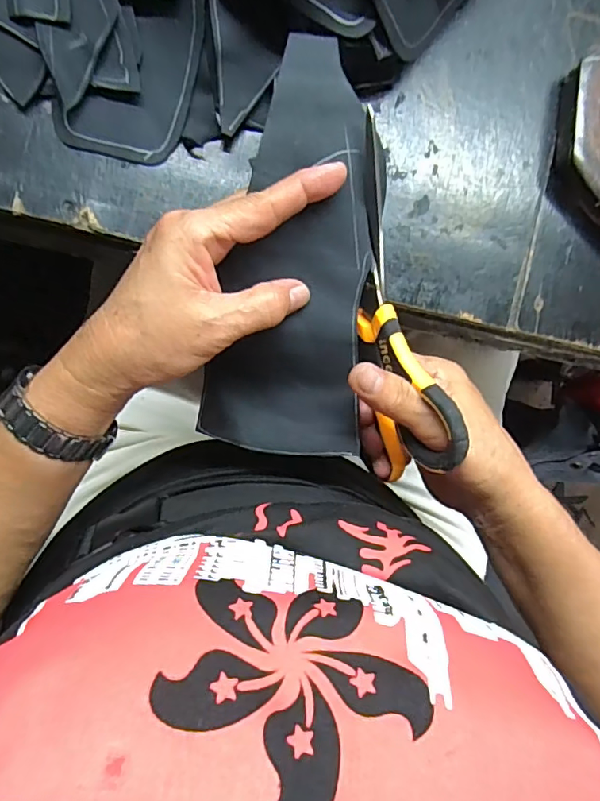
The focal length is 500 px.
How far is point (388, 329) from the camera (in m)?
0.255
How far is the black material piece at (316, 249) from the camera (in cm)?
26.6
